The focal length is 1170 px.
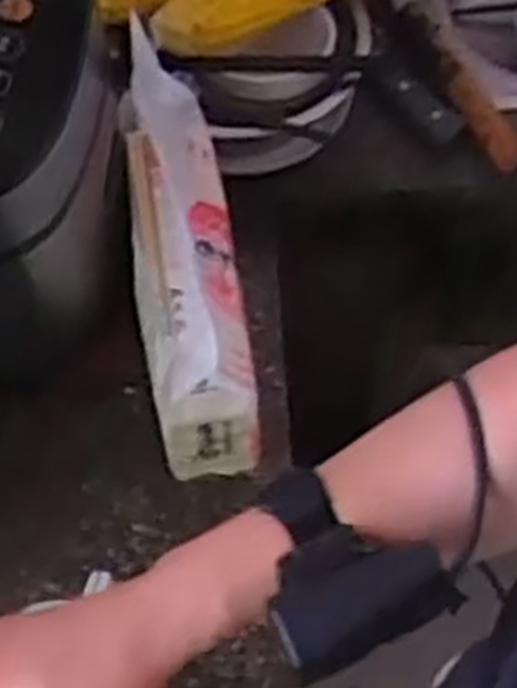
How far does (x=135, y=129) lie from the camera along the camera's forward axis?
34.18 inches

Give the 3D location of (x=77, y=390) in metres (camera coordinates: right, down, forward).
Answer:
(-0.132, 0.035, 0.858)

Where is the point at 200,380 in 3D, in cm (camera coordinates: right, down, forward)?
(-3.5, 2.3, 71.0)

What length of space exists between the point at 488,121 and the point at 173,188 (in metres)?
0.27

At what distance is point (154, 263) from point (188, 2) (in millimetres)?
227

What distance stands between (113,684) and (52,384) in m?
0.45

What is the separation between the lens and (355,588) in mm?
439

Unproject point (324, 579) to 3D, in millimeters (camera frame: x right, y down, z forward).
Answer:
(25, 90, 439)

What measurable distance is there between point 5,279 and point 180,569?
0.41 m

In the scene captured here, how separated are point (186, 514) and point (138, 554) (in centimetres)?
4.4

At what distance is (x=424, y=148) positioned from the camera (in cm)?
95.2

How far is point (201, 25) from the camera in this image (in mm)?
899

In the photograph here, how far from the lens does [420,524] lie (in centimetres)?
46.8

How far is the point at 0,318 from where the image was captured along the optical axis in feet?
2.75

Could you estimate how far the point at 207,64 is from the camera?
914mm

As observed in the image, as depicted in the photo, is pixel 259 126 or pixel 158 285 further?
pixel 259 126

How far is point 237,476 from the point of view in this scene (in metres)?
0.82

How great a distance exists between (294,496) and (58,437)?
0.40 metres

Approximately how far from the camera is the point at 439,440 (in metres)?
0.48
